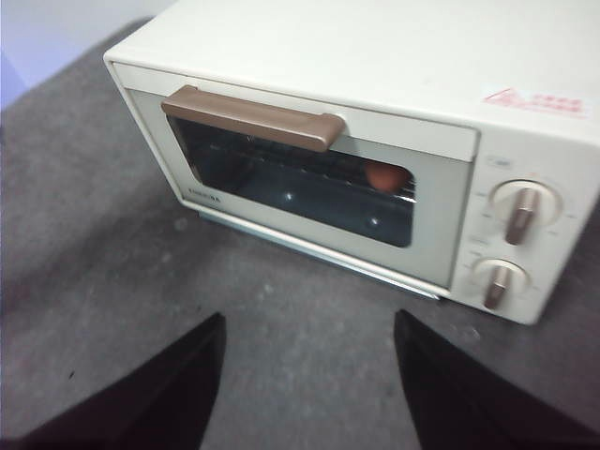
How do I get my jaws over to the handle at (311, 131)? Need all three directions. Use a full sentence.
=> The three-part move needed to put the fingertips on the handle at (311, 131) is 0.2 cm to the right, 3.2 cm up and 15.5 cm forward.
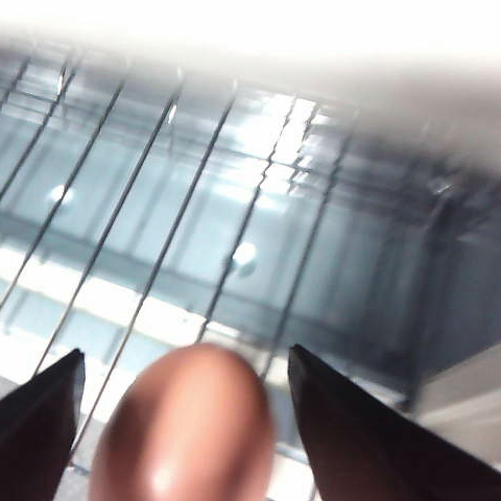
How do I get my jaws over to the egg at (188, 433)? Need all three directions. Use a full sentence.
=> The three-part move needed to put the fingertips on the egg at (188, 433) is 0.0 cm to the left, 1.0 cm down and 1.5 cm back.
